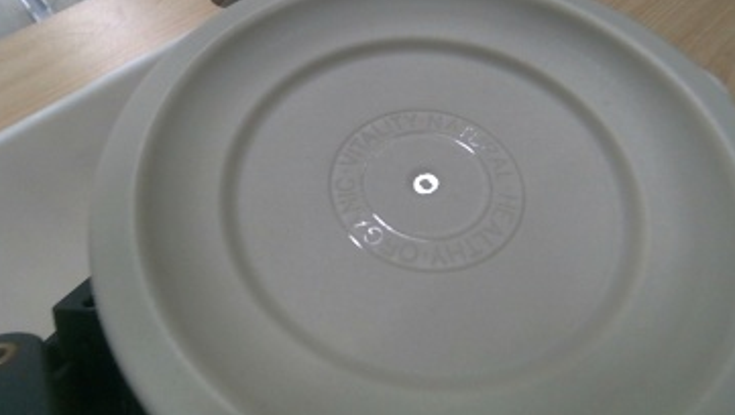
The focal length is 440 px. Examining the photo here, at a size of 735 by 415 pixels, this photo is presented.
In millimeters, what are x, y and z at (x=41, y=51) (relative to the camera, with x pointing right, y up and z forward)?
(-219, 105, 291)

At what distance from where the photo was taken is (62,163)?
122 mm

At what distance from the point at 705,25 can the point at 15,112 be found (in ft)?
1.357

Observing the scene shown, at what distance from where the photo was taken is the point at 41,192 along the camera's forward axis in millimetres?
122

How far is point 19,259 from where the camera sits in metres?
0.128

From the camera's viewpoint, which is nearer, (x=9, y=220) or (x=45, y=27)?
(x=9, y=220)

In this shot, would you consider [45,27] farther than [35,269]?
Yes

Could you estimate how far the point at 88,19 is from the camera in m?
0.309

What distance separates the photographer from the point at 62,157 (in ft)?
0.398

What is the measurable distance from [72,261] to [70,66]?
0.203 metres

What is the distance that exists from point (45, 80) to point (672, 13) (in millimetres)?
392

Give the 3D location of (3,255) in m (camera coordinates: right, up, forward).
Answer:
(-0.105, -0.014, 0.124)

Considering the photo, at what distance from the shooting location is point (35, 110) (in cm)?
25.9

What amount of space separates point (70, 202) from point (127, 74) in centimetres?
4.3

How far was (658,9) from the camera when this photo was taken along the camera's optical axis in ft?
0.895

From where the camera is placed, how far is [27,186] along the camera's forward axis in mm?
119

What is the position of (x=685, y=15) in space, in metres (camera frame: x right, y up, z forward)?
(0.192, 0.116, 0.268)

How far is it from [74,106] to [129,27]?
0.735ft

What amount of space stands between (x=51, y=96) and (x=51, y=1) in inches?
61.67

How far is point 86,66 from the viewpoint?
11.00 inches
